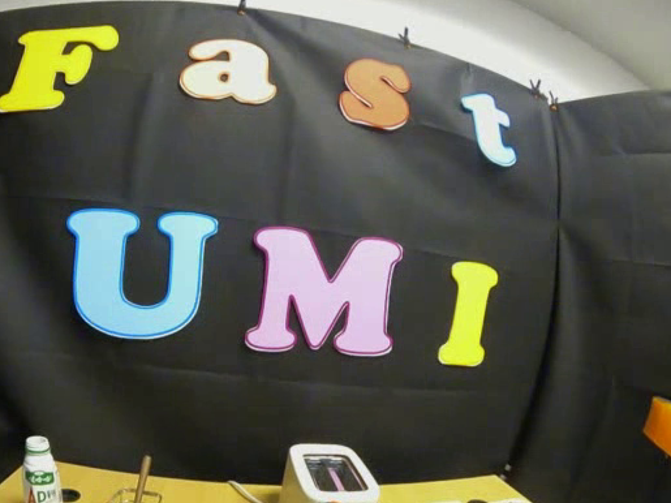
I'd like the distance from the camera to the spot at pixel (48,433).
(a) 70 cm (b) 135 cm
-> a
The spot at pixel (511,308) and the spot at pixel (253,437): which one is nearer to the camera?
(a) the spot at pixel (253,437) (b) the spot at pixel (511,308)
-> a
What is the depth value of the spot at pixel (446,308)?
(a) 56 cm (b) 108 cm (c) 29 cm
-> b
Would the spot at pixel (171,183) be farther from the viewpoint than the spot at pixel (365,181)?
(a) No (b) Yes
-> a
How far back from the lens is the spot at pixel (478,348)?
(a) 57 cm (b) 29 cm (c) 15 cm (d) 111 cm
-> d
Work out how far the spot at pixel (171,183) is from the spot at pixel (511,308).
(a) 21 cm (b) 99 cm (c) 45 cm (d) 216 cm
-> b
